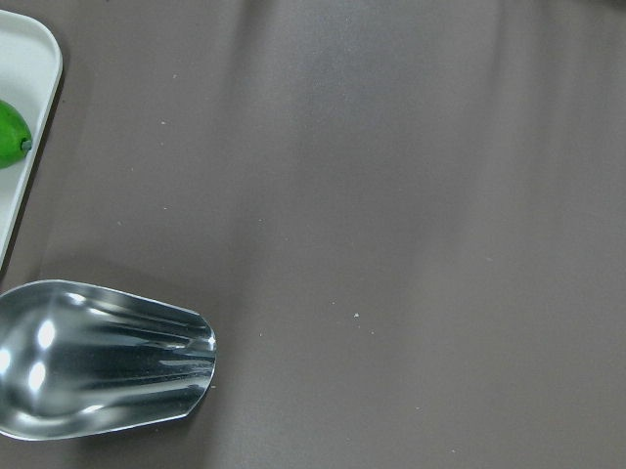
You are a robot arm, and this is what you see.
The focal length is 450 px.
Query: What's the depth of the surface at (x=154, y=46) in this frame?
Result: 34.4 cm, roughly.
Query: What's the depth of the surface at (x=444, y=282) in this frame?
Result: 34.3 cm, roughly.
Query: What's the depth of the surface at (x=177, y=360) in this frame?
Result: 31.8 cm, roughly.
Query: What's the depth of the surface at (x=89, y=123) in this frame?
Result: 33.6 cm, roughly.
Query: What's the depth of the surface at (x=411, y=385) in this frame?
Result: 33.5 cm, roughly.
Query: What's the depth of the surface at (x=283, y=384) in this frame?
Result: 32.8 cm, roughly.
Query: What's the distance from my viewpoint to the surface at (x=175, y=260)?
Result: The surface at (x=175, y=260) sits about 33.1 cm away.
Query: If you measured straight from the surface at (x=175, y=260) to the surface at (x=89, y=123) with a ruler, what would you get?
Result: ~12.1 cm
